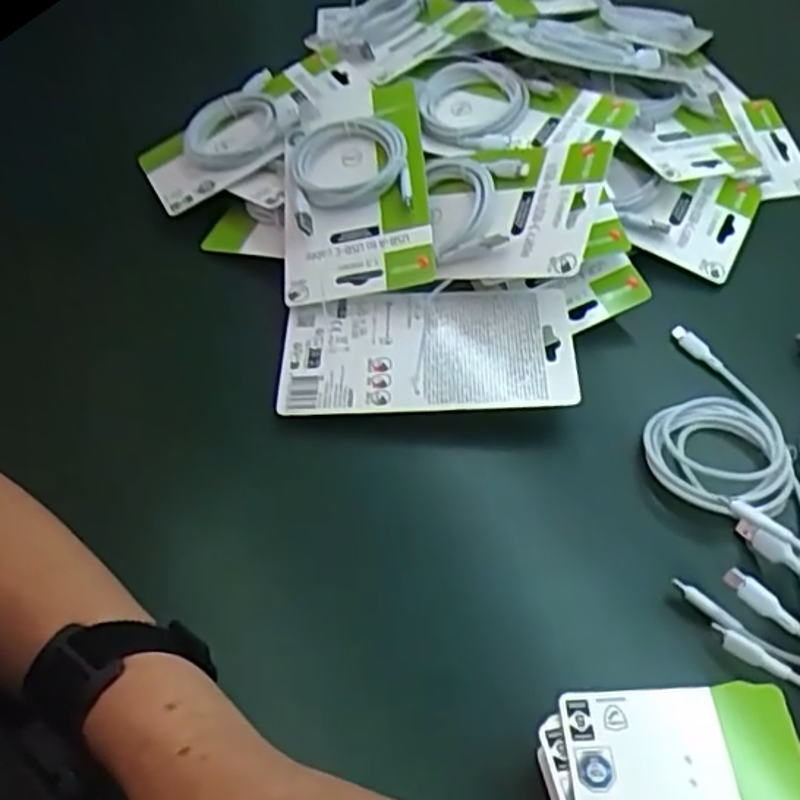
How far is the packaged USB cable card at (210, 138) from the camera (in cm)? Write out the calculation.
Endpoints: (147, 181), (299, 95)
Actual size ≈ 13.3 cm
Size in pixels = √((299 - 147)² + (181 - 95)²) = 175 px
Focal length ≈ 850 px
Depth = focal length × actual size / size in pixels = 850 × 13.3 / 175 = 64.6 cm
